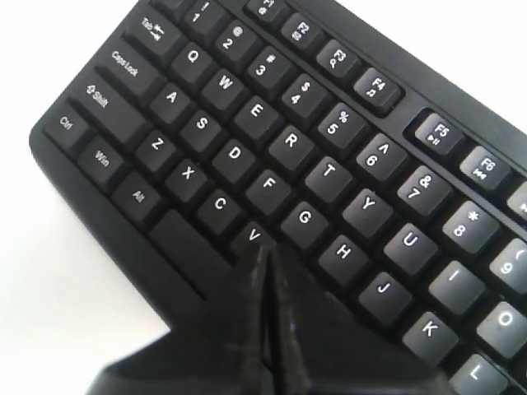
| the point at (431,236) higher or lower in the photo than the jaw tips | Higher. |
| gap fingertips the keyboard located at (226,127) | 0.077 metres. |
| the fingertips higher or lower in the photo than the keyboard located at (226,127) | Lower. |
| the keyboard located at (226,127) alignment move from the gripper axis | Left 0.016 metres, then up 0.035 metres. |
